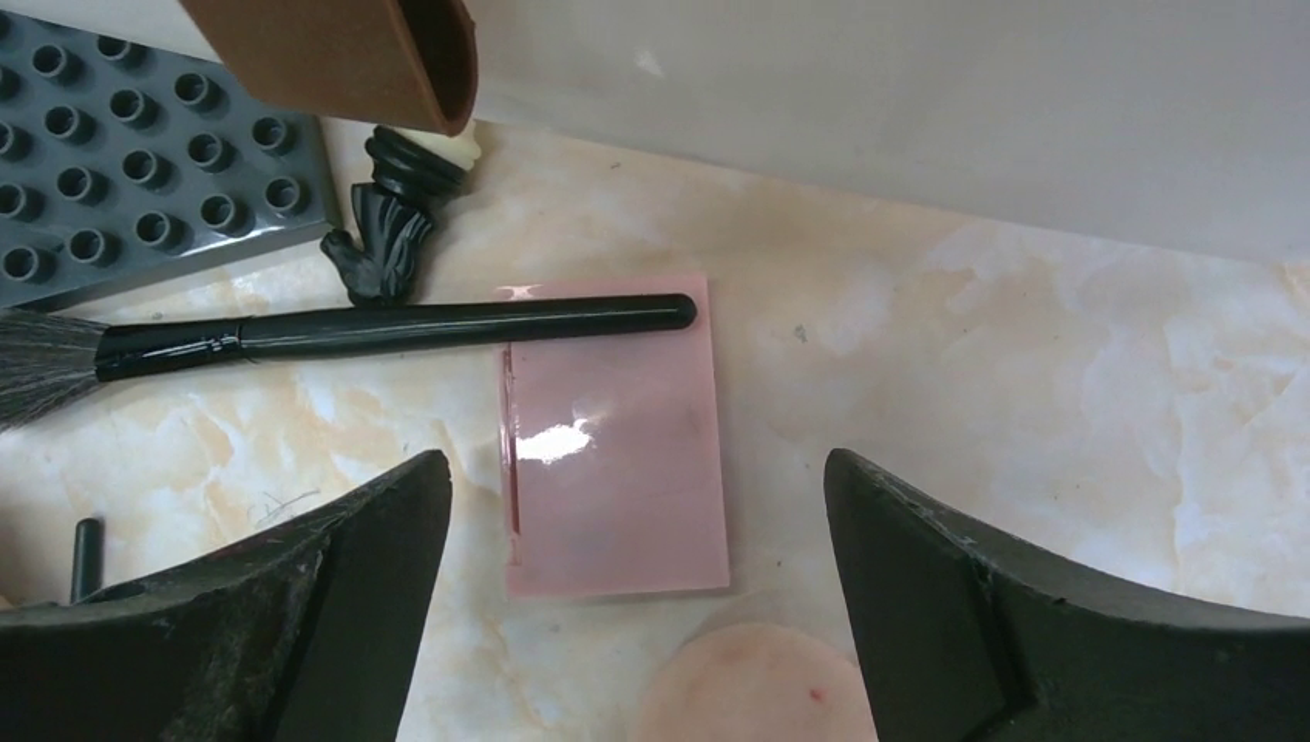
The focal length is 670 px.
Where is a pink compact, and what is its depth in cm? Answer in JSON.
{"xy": [612, 475], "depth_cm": 15.6}
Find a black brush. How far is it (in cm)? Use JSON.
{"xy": [65, 354], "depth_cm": 16.0}
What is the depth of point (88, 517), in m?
0.165
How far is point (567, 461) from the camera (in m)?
0.156
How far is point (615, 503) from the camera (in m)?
0.155
